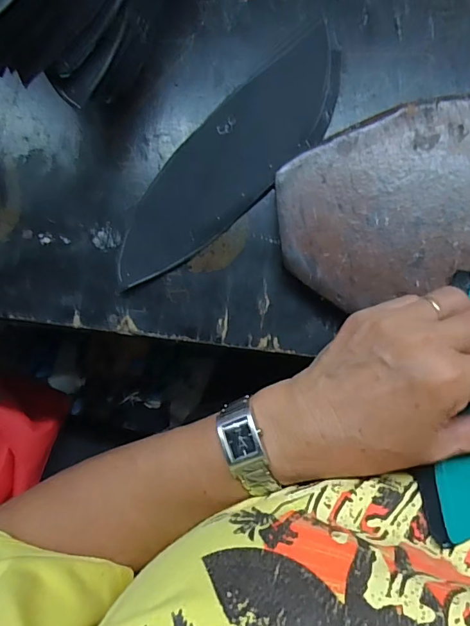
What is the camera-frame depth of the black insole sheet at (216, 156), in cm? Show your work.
Edge pixels: (119, 270), (339, 56)
True size across the line of sight ~ 21.1 cm
Size in pixels = sqrt((339 - 119)**2 + (270 - 56)**2) = 307 px
Focal length ~ 440 px
Depth = focal length * true size / size in pixels = 440 * 21.1 / 307 = 30.2 cm
